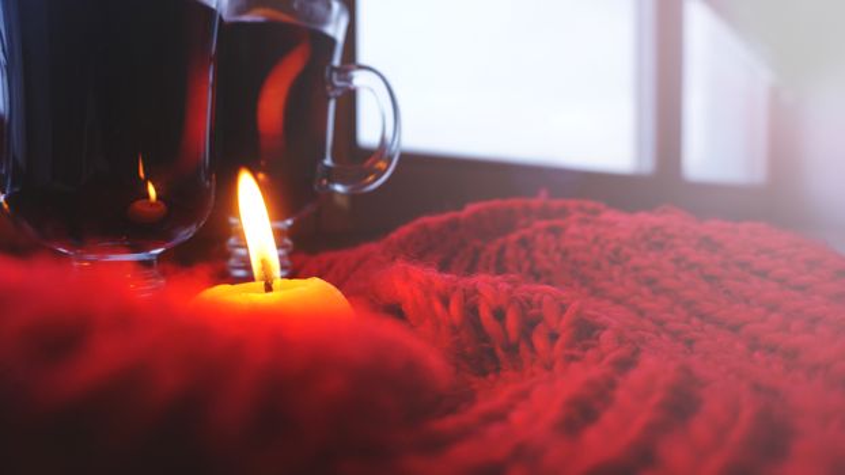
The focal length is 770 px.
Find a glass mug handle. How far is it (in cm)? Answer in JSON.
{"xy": [386, 140], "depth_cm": 35.6}
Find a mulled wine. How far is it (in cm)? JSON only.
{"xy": [273, 109], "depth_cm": 32.6}
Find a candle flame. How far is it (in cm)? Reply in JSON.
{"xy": [257, 230], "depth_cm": 23.3}
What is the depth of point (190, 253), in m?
0.364
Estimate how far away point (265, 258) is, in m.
0.229
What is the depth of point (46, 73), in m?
0.247
